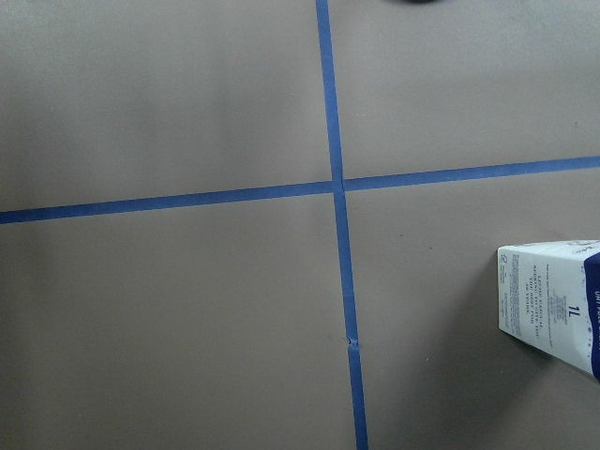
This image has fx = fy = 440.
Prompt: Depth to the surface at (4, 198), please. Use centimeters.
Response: 36.2 cm

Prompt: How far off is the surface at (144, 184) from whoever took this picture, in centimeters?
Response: 36.3 cm

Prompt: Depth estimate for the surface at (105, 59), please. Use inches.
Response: 14.1 in

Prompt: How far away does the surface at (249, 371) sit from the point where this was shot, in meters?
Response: 0.369 m

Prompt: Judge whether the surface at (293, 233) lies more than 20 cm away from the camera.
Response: yes

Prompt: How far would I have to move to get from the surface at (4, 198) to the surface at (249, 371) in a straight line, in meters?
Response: 0.251 m

